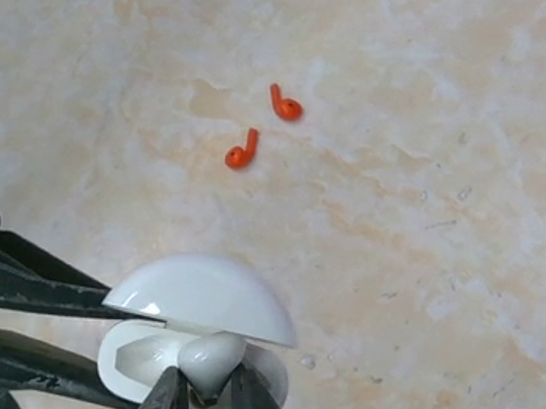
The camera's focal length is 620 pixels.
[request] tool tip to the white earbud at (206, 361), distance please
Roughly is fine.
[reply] 0.01 meters
